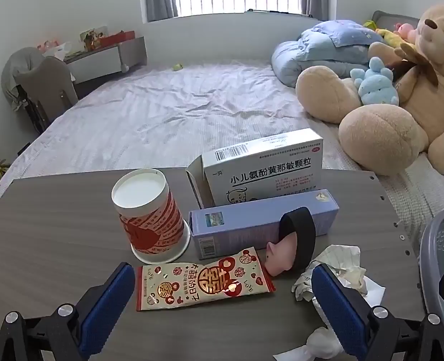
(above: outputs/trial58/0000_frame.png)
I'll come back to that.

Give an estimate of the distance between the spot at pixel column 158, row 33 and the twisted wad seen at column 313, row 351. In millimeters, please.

1897 millimeters.

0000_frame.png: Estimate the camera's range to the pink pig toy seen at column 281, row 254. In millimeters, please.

184 millimeters.

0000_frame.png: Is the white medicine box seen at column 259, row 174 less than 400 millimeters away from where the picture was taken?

Yes.

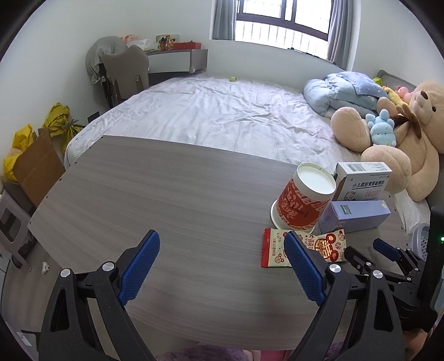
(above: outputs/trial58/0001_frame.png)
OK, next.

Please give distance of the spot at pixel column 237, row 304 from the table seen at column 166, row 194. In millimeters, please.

177 millimeters.

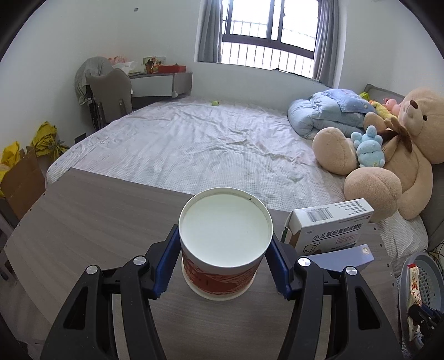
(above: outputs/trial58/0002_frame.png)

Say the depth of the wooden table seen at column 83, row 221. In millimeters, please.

215 millimeters.

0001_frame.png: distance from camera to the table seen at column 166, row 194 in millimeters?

245 millimeters.

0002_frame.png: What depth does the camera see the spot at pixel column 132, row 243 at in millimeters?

208 millimeters.

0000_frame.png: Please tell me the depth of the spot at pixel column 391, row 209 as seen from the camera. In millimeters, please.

250 millimeters.

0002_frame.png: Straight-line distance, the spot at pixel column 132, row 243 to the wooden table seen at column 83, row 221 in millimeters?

112 millimeters.

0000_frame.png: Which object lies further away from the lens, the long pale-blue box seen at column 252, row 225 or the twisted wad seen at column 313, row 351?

The long pale-blue box.

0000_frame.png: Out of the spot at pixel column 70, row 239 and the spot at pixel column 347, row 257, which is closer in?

The spot at pixel column 347, row 257.

